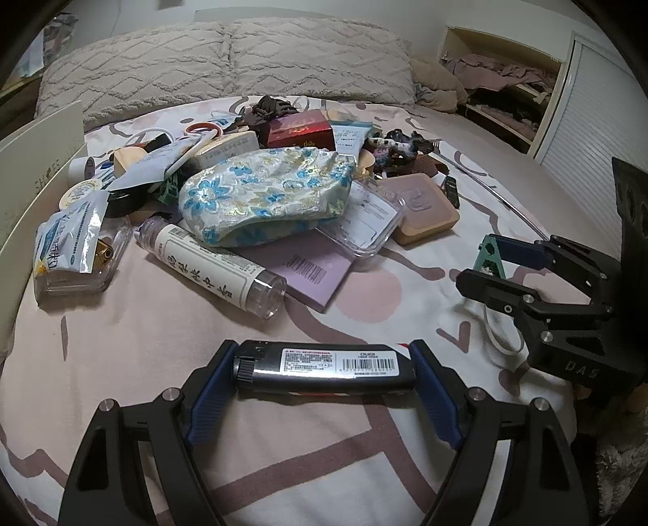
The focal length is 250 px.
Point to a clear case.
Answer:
[364, 218]

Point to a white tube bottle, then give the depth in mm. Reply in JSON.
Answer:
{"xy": [211, 262], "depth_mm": 121}

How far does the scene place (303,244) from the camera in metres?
0.155

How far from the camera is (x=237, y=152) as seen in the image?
0.169 m

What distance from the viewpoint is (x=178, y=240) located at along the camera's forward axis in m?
0.126

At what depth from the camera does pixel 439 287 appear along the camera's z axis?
160 millimetres

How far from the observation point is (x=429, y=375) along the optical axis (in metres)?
0.085

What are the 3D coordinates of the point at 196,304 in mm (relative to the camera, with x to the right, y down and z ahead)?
(-69, 14, 125)

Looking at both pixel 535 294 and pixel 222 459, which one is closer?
pixel 222 459

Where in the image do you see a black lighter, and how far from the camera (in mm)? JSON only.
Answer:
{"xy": [328, 365], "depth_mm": 100}

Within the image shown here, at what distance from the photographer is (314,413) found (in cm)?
9.6

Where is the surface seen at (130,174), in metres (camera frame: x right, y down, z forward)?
(-0.157, -0.085, 0.146)

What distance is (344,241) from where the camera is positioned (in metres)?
0.157

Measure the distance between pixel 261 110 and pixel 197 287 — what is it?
0.234 metres

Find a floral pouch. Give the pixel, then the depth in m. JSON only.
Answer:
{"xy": [263, 195], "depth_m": 0.134}

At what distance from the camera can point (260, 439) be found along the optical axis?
3.32 inches

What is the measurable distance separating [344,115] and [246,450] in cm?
36.6

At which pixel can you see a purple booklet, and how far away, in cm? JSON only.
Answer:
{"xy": [308, 270], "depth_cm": 14.5}

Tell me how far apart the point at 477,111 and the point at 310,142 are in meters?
1.407

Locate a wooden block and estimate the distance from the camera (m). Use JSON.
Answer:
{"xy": [425, 210], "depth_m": 0.196}

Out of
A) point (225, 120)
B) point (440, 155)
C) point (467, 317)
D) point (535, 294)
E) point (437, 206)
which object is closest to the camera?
point (535, 294)

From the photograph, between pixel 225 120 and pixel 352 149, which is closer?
pixel 352 149

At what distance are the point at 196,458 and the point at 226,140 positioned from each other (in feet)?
0.662
